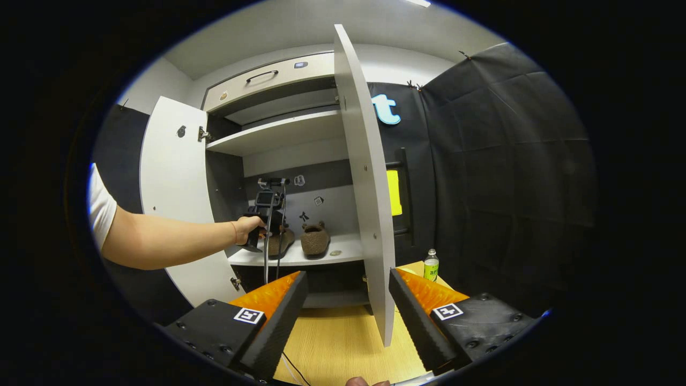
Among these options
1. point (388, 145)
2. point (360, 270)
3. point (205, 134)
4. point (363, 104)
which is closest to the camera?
point (363, 104)

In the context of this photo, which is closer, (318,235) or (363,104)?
(363,104)

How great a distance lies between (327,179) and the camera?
0.722 meters

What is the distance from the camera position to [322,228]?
1.814 feet

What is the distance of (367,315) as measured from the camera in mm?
483

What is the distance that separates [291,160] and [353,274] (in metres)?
0.607

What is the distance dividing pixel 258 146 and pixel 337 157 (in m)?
0.334

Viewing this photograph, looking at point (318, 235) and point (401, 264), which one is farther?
point (401, 264)

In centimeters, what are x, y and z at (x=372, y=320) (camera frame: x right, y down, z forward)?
(9.6, 49.0, 45.2)

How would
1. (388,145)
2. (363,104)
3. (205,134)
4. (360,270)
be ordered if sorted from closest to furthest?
1. (363,104)
2. (205,134)
3. (360,270)
4. (388,145)

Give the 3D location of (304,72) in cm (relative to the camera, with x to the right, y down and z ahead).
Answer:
(-12.4, -43.9, 38.8)

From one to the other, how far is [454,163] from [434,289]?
1.038 metres

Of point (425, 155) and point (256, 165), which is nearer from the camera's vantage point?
point (256, 165)

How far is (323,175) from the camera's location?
721mm

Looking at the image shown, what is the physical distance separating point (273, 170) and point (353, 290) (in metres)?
0.640

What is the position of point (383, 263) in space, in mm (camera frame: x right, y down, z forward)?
(44, 85, 178)

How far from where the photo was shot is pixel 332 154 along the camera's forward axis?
2.343 ft

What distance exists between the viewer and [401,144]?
1036mm

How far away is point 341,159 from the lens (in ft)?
2.350

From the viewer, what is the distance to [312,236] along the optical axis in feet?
1.548

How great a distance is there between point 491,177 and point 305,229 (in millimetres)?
900

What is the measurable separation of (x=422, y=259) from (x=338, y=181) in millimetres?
940

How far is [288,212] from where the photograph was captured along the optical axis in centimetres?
72.8
